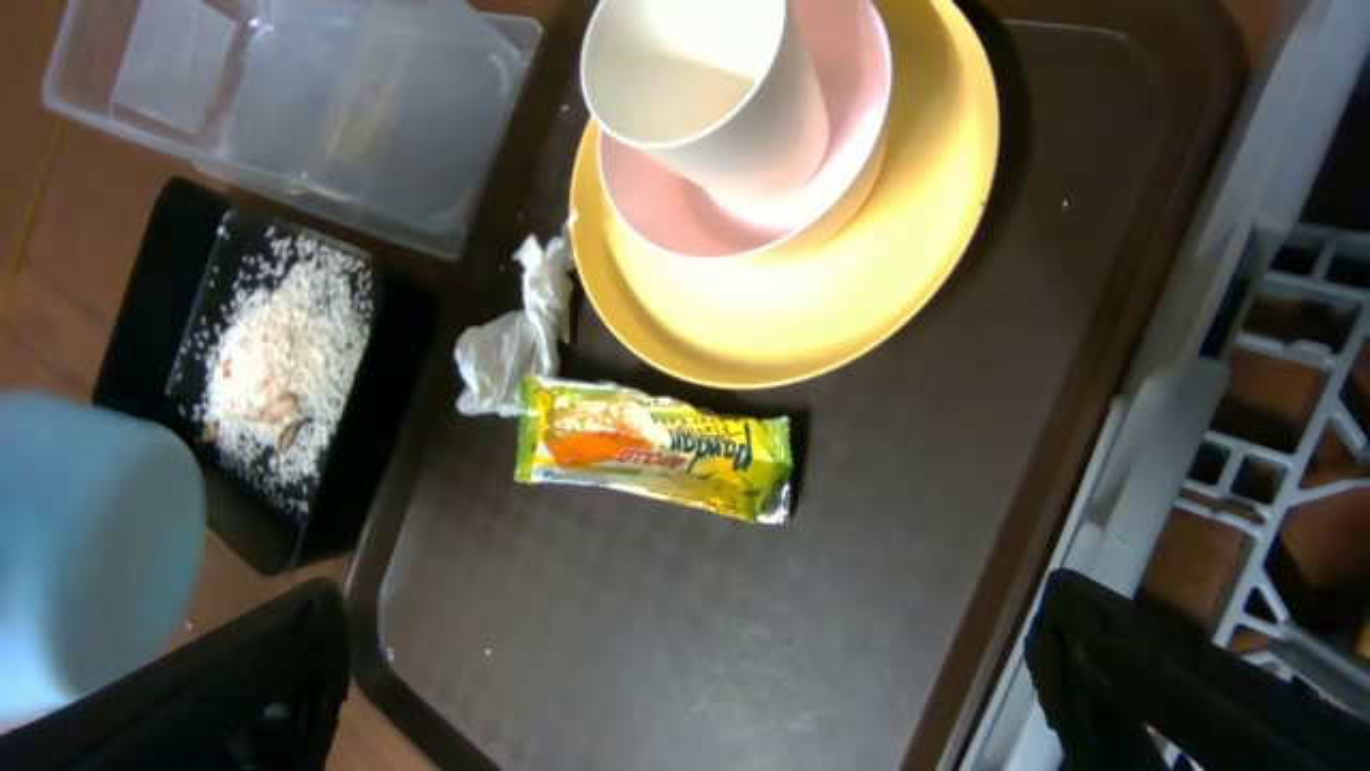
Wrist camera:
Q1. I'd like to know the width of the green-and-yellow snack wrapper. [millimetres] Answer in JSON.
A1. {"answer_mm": 43}

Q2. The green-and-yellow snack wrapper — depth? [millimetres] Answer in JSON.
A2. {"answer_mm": 303}

